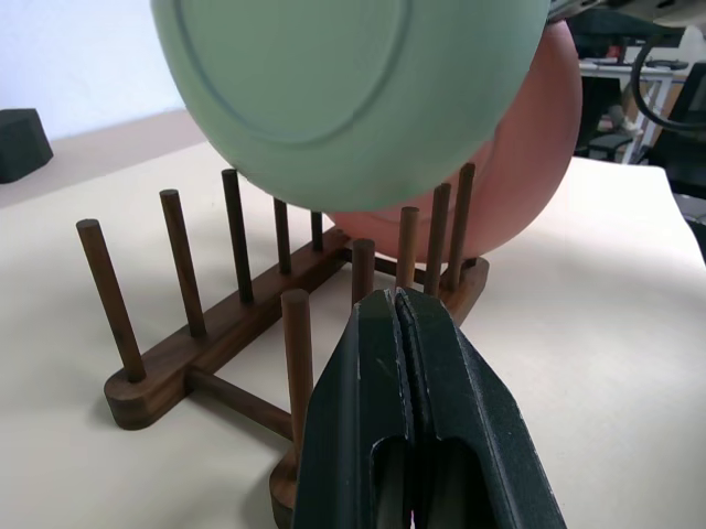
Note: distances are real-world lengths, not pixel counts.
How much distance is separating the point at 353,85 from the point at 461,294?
14.9 centimetres

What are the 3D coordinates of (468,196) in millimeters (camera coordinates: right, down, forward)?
(63, -38, 234)

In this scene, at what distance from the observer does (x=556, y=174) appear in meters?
0.229

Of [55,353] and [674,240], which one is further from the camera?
[674,240]

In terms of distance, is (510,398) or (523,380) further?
(523,380)

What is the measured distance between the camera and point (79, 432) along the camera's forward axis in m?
0.191

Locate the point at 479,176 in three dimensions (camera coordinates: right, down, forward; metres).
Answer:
(0.068, -0.048, 0.232)

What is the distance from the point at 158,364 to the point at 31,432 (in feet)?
0.191

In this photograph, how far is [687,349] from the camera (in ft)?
0.826

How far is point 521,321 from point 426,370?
0.226m

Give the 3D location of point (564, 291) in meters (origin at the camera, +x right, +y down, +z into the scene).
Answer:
(0.149, 0.017, 0.303)

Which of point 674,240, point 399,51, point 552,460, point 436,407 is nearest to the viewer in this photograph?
point 436,407

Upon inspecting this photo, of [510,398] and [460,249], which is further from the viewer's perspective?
[460,249]

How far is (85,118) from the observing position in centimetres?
65.9

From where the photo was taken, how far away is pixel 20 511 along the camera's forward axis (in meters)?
0.159

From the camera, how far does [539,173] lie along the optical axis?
0.224 m

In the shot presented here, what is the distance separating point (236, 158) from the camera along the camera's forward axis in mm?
207

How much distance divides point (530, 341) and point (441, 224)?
0.101 meters

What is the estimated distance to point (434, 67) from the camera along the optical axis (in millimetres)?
140

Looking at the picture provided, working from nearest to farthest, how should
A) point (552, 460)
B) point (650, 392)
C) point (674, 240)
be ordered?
1. point (552, 460)
2. point (650, 392)
3. point (674, 240)

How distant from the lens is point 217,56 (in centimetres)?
18.6

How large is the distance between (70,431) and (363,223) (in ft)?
0.629

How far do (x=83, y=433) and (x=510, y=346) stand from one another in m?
0.219
